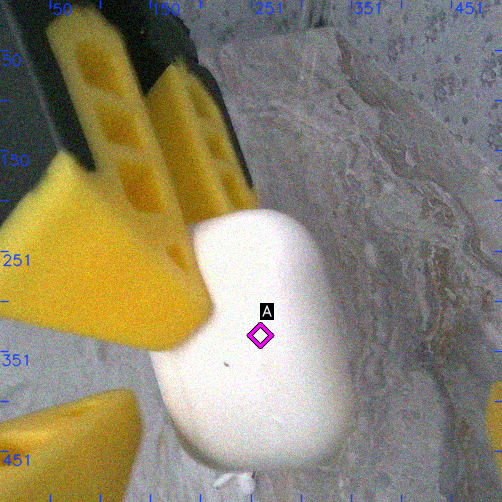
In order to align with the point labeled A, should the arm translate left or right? left
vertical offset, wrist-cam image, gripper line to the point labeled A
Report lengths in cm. up 2.2 cm
